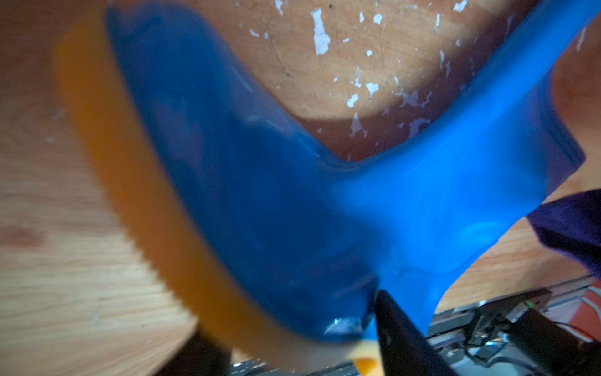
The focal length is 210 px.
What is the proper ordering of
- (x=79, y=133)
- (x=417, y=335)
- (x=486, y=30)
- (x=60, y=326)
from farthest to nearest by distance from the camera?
(x=486, y=30) > (x=60, y=326) > (x=79, y=133) > (x=417, y=335)

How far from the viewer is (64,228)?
10.3 cm

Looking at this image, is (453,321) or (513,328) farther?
(513,328)

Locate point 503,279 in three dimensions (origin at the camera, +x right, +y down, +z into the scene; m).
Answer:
(0.271, 0.125, 0.285)

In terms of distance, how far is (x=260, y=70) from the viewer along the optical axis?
0.110 metres

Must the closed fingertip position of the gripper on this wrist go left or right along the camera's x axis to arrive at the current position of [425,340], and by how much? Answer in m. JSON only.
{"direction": "right", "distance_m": 0.039}

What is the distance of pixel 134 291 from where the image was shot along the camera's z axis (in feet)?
0.411

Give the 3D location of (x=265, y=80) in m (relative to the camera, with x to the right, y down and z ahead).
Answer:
(-0.020, -0.051, 0.113)

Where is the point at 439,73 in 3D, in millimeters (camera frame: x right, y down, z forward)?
(95, -71, 147)

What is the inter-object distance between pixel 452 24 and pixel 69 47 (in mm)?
204

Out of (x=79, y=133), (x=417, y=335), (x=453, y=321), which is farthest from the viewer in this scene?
(x=453, y=321)

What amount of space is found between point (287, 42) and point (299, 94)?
0.081 feet

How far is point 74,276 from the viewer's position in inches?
4.40

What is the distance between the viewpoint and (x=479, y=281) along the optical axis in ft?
0.862

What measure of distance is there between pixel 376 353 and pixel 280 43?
147 mm

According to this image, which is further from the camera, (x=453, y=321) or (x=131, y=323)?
(x=453, y=321)

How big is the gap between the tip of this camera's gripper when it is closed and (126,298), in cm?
11.0

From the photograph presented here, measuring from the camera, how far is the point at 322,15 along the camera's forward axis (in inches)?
4.41

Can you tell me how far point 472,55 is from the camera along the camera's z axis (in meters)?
0.151

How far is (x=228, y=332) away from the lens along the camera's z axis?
0.079 m

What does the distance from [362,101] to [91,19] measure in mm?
132

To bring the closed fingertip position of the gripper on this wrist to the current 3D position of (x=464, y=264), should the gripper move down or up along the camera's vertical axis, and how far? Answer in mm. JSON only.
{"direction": "down", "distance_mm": 30}

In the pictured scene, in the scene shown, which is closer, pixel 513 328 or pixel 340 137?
pixel 340 137

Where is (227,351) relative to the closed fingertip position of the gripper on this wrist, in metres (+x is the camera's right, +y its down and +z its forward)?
(-0.029, 0.010, -0.015)

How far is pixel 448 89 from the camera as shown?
6.04 inches
